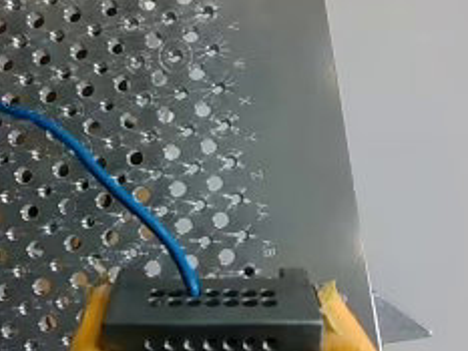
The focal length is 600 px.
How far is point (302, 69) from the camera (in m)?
0.320
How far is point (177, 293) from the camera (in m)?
0.118
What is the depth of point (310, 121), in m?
0.320
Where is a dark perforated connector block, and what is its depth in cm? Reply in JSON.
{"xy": [250, 325], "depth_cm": 10.9}
